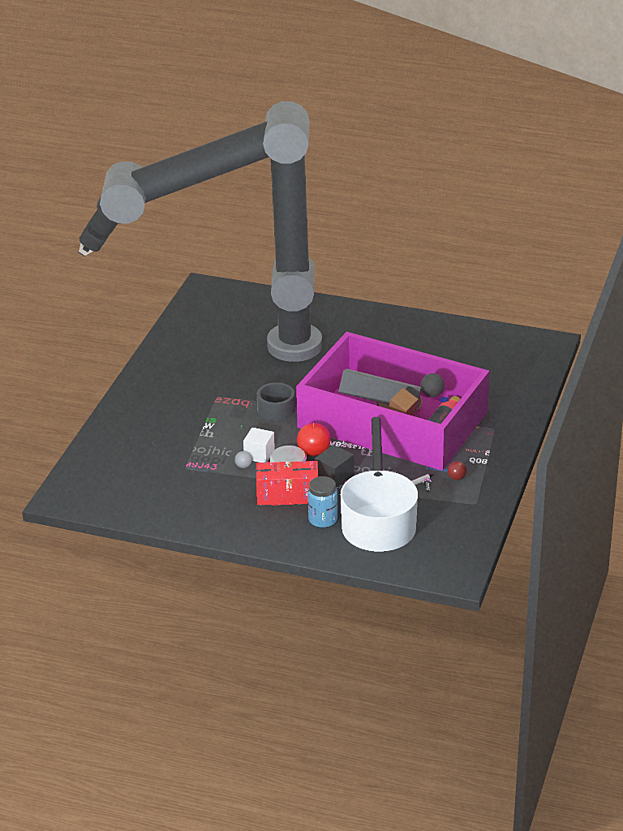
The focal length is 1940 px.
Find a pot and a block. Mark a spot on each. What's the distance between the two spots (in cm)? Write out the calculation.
Pot: at (379, 504), depth ≈ 437.1 cm
Block: at (259, 444), depth ≈ 447.9 cm
Gap in the image plane ≈ 30.5 cm
Depth gap = 447.9 - 437.1 = 10.8 cm
Straight-line distance = sqrt(gap in the image plane^2 + depth gap^2) = sqrt(30.5^2 + 10.8^2) = 32.4 cm
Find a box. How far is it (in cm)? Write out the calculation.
Location: (336, 464)
Edge pixels: (321, 475), (351, 453)
Span in pixels = sqrt((351 - 321)^2 + (475 - 453)^2) = 37 px
Actual span ≈ 8.5 cm
Depth = focal length * actual span / span in pixels = 1940 * 8.5 / 37 = 445.7 cm
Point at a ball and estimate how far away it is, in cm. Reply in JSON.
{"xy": [457, 471], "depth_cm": 441.7}
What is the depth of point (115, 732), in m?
4.877
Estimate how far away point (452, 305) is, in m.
6.460
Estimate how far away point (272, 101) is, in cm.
769.3
